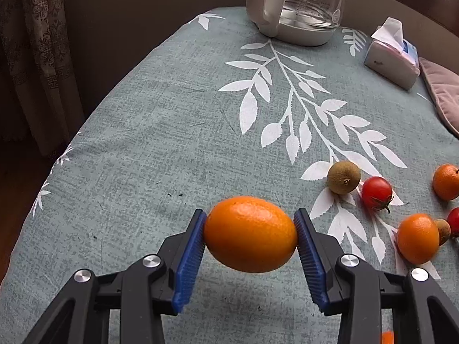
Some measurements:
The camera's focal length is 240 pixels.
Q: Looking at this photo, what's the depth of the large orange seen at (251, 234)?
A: The depth is 0.096 m.
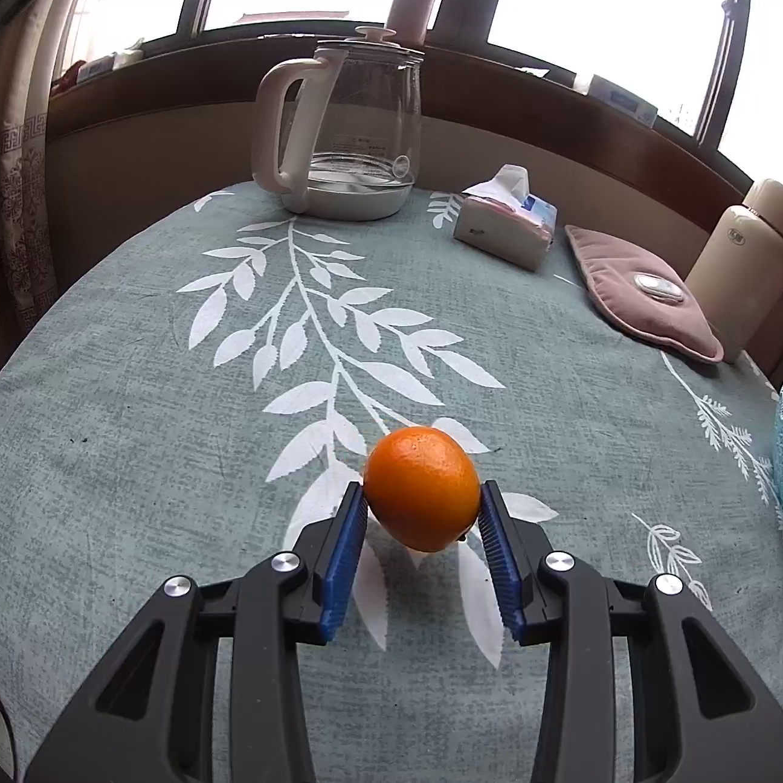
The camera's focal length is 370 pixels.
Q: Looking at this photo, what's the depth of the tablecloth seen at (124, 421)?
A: The depth is 0.129 m.
